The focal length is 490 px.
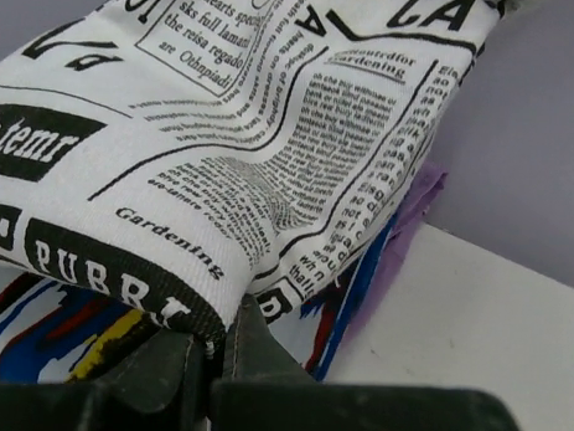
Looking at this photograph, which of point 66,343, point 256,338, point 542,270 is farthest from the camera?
point 542,270

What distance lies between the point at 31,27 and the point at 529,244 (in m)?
0.444

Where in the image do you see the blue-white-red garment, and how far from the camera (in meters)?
(5,319), 0.228 meters

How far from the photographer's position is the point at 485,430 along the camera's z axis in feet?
0.108

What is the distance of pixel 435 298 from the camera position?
1.228 feet

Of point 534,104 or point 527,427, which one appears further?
point 534,104

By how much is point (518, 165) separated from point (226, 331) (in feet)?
1.300

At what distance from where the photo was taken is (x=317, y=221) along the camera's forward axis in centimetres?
17.2

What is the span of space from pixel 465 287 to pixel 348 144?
0.819 ft

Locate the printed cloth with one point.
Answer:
(226,144)

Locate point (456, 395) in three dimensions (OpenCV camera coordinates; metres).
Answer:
(0.012, 0.013, 0.035)

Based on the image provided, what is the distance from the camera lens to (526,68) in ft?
1.331

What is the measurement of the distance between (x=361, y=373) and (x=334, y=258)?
16.4 cm

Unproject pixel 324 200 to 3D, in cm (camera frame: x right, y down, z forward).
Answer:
(1.3, -0.5, 17.6)

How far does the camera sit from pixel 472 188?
1.525 ft

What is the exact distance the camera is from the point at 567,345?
1.177 feet

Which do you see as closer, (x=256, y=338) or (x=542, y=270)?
(x=256, y=338)

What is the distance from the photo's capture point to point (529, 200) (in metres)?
0.447

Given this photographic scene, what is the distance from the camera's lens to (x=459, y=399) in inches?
1.36
